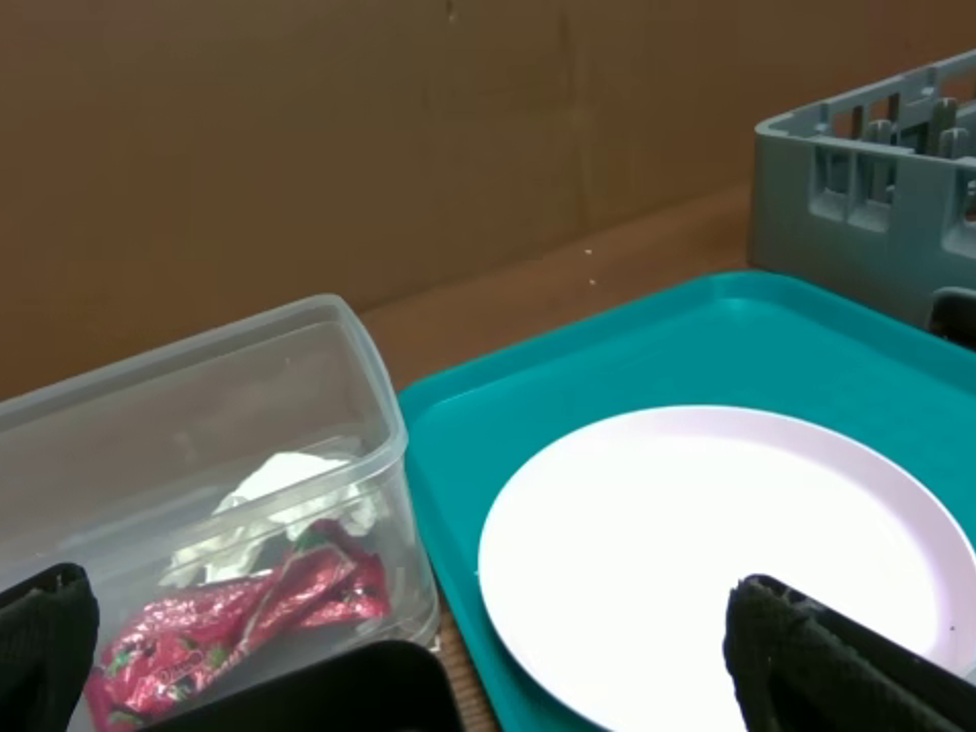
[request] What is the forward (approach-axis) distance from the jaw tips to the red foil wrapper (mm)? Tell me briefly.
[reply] About 139 mm.
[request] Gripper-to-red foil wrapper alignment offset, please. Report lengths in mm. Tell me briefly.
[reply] You'd go 97 mm left and 162 mm down.
